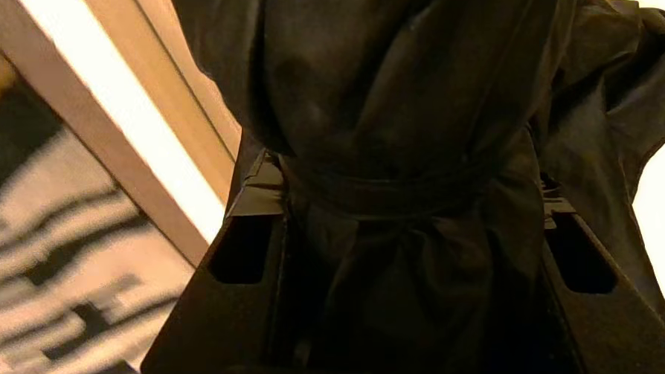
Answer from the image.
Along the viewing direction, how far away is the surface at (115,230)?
About 30.8 inches from the camera.
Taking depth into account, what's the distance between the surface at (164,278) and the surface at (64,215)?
Looks like 8.2 inches.
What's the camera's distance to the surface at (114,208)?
Depth: 29.8 inches.
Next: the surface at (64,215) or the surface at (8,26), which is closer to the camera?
The surface at (8,26), it seems.
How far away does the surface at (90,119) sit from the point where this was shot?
About 26.0 inches.
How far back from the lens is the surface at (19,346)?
Estimated at 34.5 inches.
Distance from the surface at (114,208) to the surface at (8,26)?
That's roughly 11.7 inches.
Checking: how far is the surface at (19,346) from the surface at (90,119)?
Estimated: 19.2 inches.
